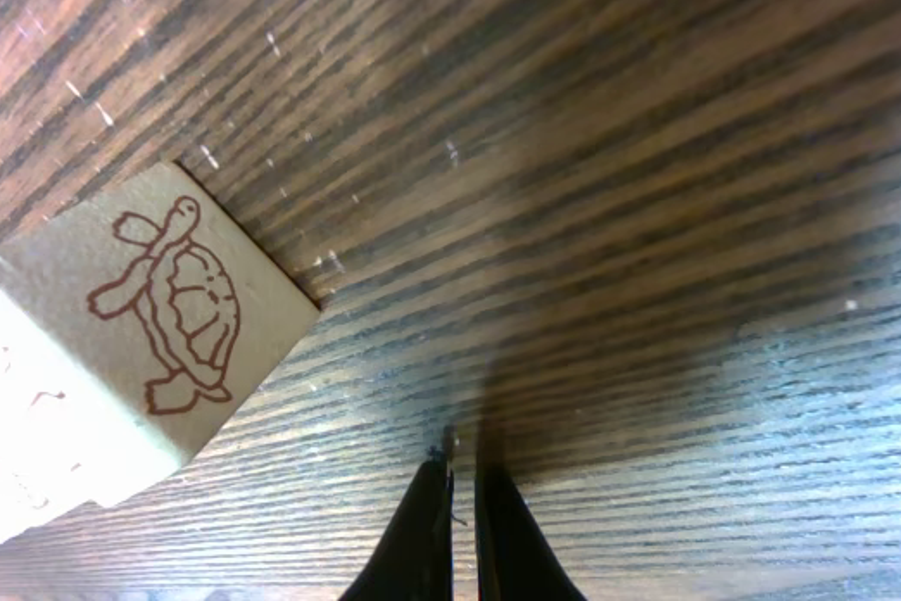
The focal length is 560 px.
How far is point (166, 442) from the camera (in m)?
0.06
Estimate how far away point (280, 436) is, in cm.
11.1
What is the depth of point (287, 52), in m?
0.06
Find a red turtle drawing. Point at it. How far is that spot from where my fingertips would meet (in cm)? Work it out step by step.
Where the fingertips would meet: at (479, 492), depth: about 9.5 cm
Red turtle drawing: at (176, 289), depth: about 7.1 cm
Ahead = object depth - fingertip depth = 7.1 - 9.5 = -2.4 cm
Right of the fingertips: about -3.8 cm
Down from the fingertips: about -3.5 cm
Distance = sqrt(ahead^2 + right^2 + down^2) = sqrt((-2.4)^2 + (-3.8)^2 + (-3.5)^2) = 5.7 cm
